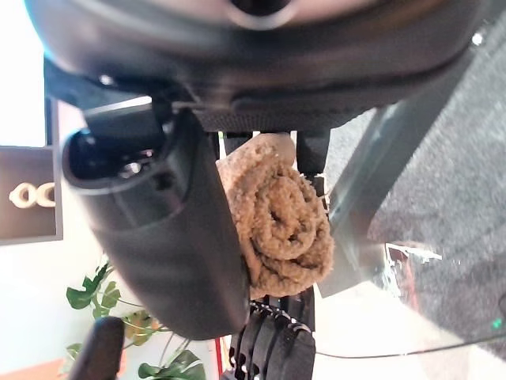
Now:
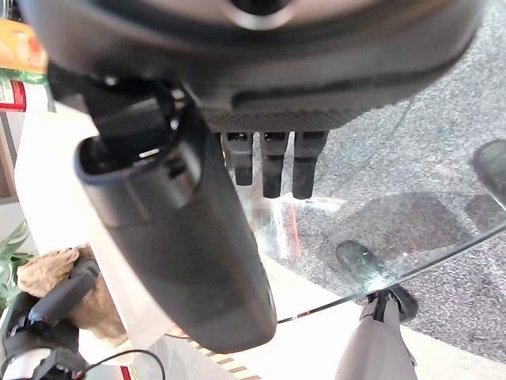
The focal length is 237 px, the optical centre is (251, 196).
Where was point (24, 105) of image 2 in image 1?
hidden
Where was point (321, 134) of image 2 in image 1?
on the gripper
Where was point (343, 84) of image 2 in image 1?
on the gripper
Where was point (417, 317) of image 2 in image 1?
out of view
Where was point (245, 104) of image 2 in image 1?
on the gripper
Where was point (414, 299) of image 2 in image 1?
out of view
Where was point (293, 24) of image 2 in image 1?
on the gripper
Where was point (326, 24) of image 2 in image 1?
on the gripper
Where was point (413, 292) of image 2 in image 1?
out of view
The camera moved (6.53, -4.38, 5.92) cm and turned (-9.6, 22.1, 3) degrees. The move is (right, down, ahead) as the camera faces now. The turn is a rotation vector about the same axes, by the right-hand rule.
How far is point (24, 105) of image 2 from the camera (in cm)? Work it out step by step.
Same point in image 1: hidden, so can't triangulate
Depth ≈ 43.8 cm
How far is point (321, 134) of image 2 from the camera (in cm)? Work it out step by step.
Same point in image 1: it moves with the camera, so can't triangulate
Depth ≈ 10.0 cm
